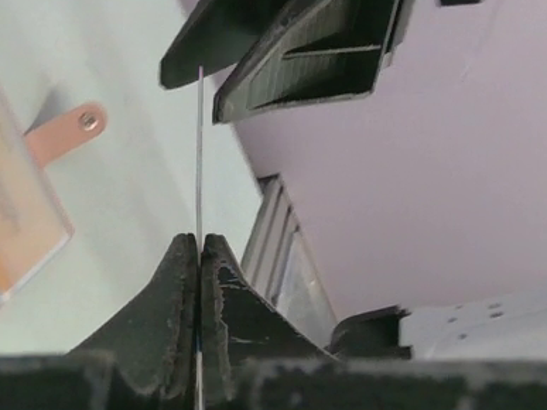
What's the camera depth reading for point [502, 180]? Approximately 71.7 cm.
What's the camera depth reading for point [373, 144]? Approximately 71.3 cm.
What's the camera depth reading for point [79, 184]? Approximately 37.0 cm.
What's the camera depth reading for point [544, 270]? Approximately 77.4 cm.
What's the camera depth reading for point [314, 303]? Approximately 77.1 cm.
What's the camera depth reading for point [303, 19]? Approximately 23.3 cm.
